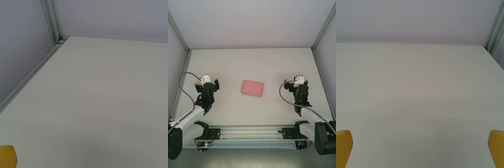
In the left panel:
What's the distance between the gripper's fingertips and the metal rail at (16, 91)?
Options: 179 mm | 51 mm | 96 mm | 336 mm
336 mm
